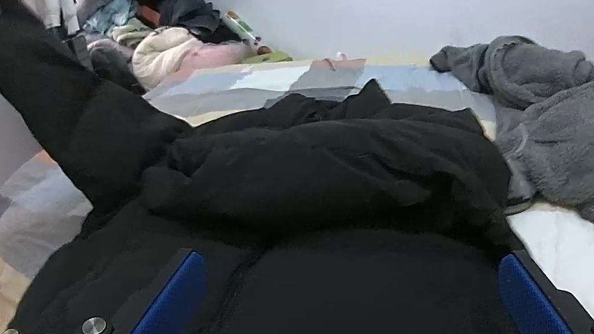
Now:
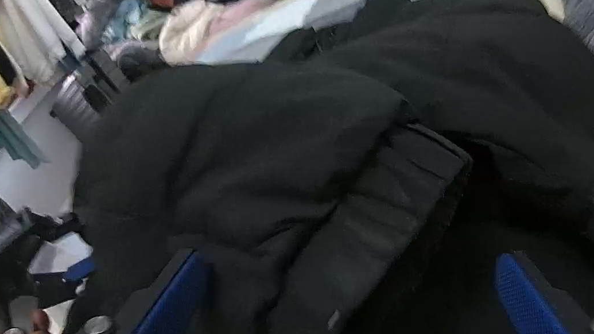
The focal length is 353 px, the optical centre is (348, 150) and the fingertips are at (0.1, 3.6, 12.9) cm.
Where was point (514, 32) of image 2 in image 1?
[467, 139]
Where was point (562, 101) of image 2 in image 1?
[485, 178]
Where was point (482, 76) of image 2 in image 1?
[450, 154]
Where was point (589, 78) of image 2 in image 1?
[503, 172]
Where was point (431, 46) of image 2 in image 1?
[421, 135]
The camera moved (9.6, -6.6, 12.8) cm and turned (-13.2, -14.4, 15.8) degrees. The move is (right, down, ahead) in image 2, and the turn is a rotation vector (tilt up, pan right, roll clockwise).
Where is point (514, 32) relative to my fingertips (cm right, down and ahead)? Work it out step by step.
In image 1: (467, 139)
Lens distortion: too large to triangulate
Depth ≈ 16.2 cm
Right of the camera ≈ 8.7 cm
Down from the camera ≈ -6.2 cm
Offset = (right, down, depth) - fingertips = (8.7, -6.2, 16.2) - (0.1, 3.6, 12.9) = (8.6, -9.8, 3.3) cm
Between the fingers? no
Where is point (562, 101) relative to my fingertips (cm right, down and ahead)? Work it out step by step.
In image 1: (485, 178)
Lens distortion: too large to triangulate
Depth ≈ 14.2 cm
Right of the camera ≈ 10.0 cm
Down from the camera ≈ -2.3 cm
Offset = (right, down, depth) - fingertips = (10.0, -2.3, 14.2) - (0.1, 3.6, 12.9) = (9.9, -5.9, 1.3) cm
Between the fingers? no
